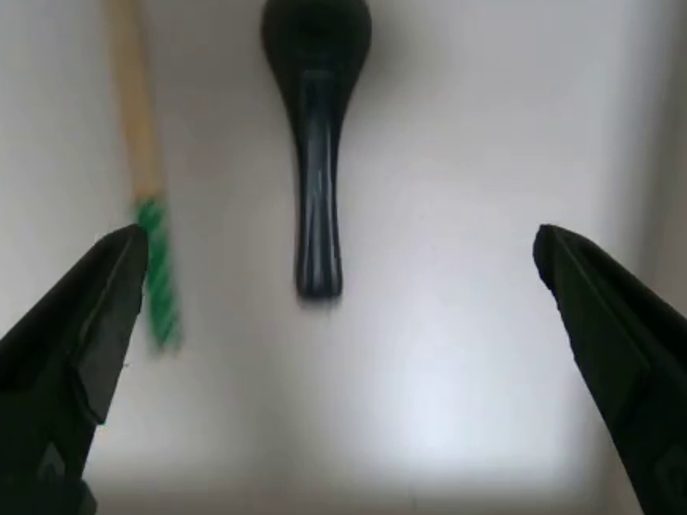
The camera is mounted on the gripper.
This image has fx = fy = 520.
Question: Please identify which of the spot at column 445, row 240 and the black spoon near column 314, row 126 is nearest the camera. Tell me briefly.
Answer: It looks like the black spoon near column 314, row 126 is nearer.

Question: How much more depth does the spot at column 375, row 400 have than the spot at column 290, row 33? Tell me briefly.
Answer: Around 5.6 cm, I think.

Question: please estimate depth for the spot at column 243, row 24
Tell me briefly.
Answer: Around 22.8 cm.

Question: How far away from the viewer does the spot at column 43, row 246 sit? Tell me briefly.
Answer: It's roughly 24.4 cm from the lens.

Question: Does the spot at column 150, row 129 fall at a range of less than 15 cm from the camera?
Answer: no

